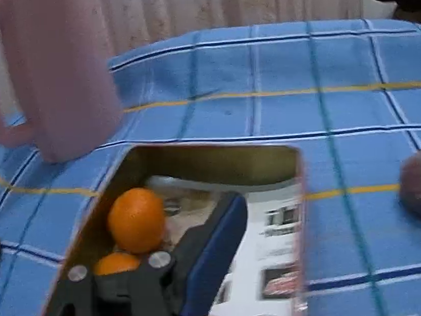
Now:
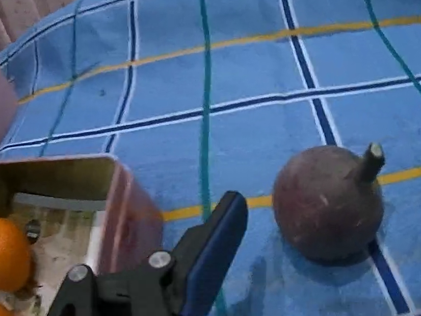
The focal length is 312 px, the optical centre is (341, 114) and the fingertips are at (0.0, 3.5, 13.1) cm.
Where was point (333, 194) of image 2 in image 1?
out of view
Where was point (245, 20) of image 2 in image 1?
[347, 72]
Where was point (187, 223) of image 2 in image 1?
[328, 201]
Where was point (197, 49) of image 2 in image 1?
[311, 90]
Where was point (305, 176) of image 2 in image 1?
out of view
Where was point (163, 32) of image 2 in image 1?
[280, 73]
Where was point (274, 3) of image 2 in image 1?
[368, 63]
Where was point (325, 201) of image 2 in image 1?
out of view
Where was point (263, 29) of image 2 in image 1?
[361, 81]
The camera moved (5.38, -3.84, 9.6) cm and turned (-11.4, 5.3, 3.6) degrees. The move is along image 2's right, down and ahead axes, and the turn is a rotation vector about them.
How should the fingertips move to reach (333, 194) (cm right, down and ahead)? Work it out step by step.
In image 1: out of view, so can't triangulate
Depth ~ 11.5 cm
Right of the camera = (x - centre x) * depth / focal length = (333 - 341) * 11.5 / 312 = -0.3 cm
Down from the camera = (y - centre y) * depth / focal length = (194 - 114) * 11.5 / 312 = 2.9 cm
Offset = (right, down, depth) - fingertips = (-0.3, 2.9, 11.5) - (0.0, 3.5, 13.1) = (-0.3, -0.6, -1.6) cm
If I closed now, would that point be between the fingertips? yes
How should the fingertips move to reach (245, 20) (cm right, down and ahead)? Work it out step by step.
In image 1: (347, 72)
Lens distortion: too large to triangulate
Depth ~ 26.5 cm
Right of the camera ~ -8.8 cm
Down from the camera ~ -8.6 cm
Offset = (right, down, depth) - fingertips = (-8.8, -8.6, 26.5) - (0.0, 3.5, 13.1) = (-8.8, -12.1, 13.4) cm
If I closed now, would that point be between the fingertips? no
